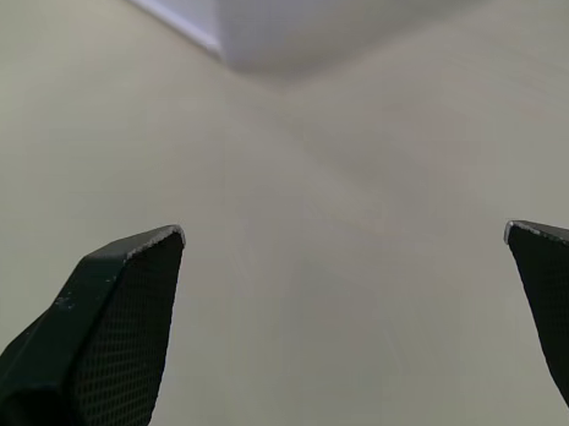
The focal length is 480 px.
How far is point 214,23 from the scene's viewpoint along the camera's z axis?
0.300 meters

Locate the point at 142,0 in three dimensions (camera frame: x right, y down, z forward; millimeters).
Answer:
(-103, -154, 346)

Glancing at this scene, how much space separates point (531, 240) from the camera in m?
0.092

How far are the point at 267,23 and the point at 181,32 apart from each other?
0.216 feet

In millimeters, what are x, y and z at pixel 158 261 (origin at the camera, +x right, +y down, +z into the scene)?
(-22, 9, 87)

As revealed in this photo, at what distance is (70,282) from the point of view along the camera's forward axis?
2.73 inches

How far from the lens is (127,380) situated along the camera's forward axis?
0.237ft

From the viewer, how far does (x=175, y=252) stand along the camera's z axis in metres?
0.099

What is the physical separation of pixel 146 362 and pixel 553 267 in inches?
2.85

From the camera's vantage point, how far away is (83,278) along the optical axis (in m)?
0.070

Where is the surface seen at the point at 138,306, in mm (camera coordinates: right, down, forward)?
(-23, 15, 76)

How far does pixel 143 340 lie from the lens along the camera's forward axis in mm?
79

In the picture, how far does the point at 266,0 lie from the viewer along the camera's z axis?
29.0cm

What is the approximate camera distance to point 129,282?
0.238 ft

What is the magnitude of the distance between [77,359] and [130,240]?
2.8 cm
